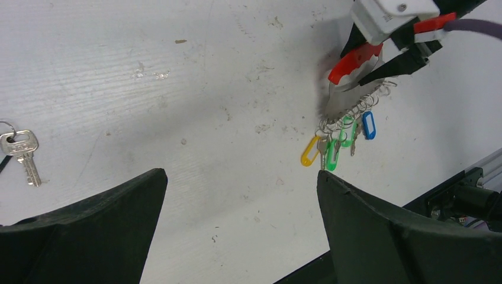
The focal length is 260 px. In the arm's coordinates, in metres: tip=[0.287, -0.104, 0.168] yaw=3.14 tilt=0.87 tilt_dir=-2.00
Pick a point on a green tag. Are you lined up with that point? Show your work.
Green tag: pixel (347, 131)
Going straight down, the gripper lands at: (185, 145)
Error right in the picture ~ 0.244 m
Error up in the picture ~ 0.009 m
Picture right, in the arm's axes = (cos(yaw), sin(yaw)) = (cos(3.14), sin(3.14)) = (-1.000, 0.002)
Picture up, in the arm's axes = (-sin(yaw), cos(yaw)) = (-0.002, -1.000)
Move = error right * picture right + error up * picture up = 0.244 * (-1.000, 0.002) + 0.009 * (-0.002, -1.000) = (-0.244, -0.009) m
Target = tip + move = (0.287, -0.104) + (-0.244, -0.009) = (0.043, -0.113) m
Length of the move = sqrt((-0.244)**2 + (-0.009)**2) = 0.244 m
Lined up (within 0.02 m)? 0.244 >= 0.02, so no
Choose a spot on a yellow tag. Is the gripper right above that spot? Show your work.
Yellow tag: pixel (311, 152)
Going straight down, the gripper lands at: (185, 145)
Error right in the picture ~ 0.178 m
Error up in the picture ~ -0.019 m
Picture right, in the arm's axes = (cos(yaw), sin(yaw)) = (cos(3.14), sin(3.14)) = (-1.000, 0.002)
Picture up, in the arm's axes = (-sin(yaw), cos(yaw)) = (-0.002, -1.000)
Move = error right * picture right + error up * picture up = 0.178 * (-1.000, 0.002) + (-0.019) * (-0.002, -1.000) = (-0.178, 0.019) m
Target = tip + move = (0.287, -0.104) + (-0.178, 0.019) = (0.109, -0.085) m
Length of the move = sqrt((-0.178)**2 + 0.019**2) = 0.179 m
Lined up (within 0.02 m)? 0.179 >= 0.02, so no
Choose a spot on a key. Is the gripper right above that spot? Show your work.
Key: pixel (19, 149)
Going straight down, the gripper lands at: (185, 145)
Error right in the picture ~ -0.150 m
Error up in the picture ~ 0.003 m
Picture right, in the arm's axes = (cos(yaw), sin(yaw)) = (cos(3.14), sin(3.14)) = (-1.000, 0.002)
Picture up, in the arm's axes = (-sin(yaw), cos(yaw)) = (-0.002, -1.000)
Move = error right * picture right + error up * picture up = -0.150 * (-1.000, 0.002) + 0.003 * (-0.002, -1.000) = (0.150, -0.003) m
Target = tip + move = (0.287, -0.104) + (0.150, -0.003) = (0.437, -0.107) m
Length of the move = sqrt(0.150**2 + (-0.003)**2) = 0.150 m
Lined up (within 0.02 m)? 0.150 >= 0.02, so no
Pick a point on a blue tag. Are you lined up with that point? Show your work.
Blue tag: pixel (368, 121)
Going straight down, the gripper lands at: (185, 145)
Error right in the picture ~ 0.278 m
Error up in the picture ~ 0.024 m
Picture right, in the arm's axes = (cos(yaw), sin(yaw)) = (cos(3.14), sin(3.14)) = (-1.000, 0.002)
Picture up, in the arm's axes = (-sin(yaw), cos(yaw)) = (-0.002, -1.000)
Move = error right * picture right + error up * picture up = 0.278 * (-1.000, 0.002) + 0.024 * (-0.002, -1.000) = (-0.278, -0.023) m
Target = tip + move = (0.287, -0.104) + (-0.278, -0.023) = (0.009, -0.127) m
Length of the move = sqrt((-0.278)**2 + (-0.023)**2) = 0.279 m
Lined up (within 0.02 m)? 0.279 >= 0.02, so no
